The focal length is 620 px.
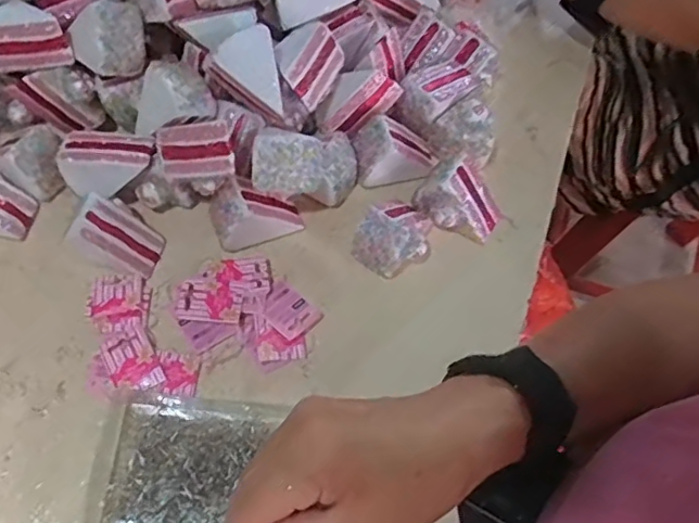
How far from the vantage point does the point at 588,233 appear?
1.393 meters

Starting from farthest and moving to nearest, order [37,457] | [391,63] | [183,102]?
[391,63] > [183,102] > [37,457]

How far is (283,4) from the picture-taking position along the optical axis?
2.424 feet

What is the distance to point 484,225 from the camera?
71.3 cm

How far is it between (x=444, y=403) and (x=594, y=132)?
1.005 m

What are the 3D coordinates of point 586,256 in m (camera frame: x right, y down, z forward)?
(0.560, -0.010, 1.509)

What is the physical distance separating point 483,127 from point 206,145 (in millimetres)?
330

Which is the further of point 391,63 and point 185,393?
point 391,63

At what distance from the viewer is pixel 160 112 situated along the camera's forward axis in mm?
627

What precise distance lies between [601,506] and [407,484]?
0.104 meters

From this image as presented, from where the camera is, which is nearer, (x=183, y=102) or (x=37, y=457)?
(x=37, y=457)

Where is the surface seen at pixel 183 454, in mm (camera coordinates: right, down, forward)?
(-150, 174, 548)

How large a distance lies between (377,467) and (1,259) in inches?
21.38

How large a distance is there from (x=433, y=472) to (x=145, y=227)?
477 mm

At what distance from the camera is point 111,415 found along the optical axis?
0.556 metres

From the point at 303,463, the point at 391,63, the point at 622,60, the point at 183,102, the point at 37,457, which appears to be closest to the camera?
the point at 303,463

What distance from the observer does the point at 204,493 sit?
53.6cm

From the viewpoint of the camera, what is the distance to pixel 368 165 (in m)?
0.691

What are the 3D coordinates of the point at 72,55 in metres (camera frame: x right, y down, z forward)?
(-0.293, -0.217, 0.649)

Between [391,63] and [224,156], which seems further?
[391,63]

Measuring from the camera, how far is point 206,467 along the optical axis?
0.546 meters

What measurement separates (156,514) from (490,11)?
0.779 m

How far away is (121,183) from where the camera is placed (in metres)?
0.626
